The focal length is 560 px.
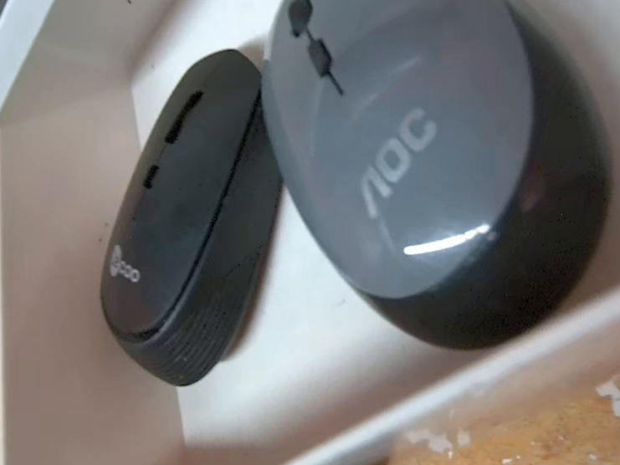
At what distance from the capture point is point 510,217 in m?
0.085

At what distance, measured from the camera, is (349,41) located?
10.8 cm

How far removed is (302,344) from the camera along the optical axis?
161 mm

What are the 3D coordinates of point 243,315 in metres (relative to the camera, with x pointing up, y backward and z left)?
(-0.024, -0.179, 0.019)

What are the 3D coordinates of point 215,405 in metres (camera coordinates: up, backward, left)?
(-0.052, -0.185, 0.029)

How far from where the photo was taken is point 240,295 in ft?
0.549

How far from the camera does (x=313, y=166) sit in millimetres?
112

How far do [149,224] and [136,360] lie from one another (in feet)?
0.126

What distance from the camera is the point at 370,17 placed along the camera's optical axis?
0.105m

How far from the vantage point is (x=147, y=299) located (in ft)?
0.557

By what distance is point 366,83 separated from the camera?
103mm

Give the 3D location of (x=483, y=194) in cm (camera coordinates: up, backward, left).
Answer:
(0.6, -8.7, -2.8)

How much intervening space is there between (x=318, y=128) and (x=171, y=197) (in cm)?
7.3

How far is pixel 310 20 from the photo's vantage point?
11.7cm
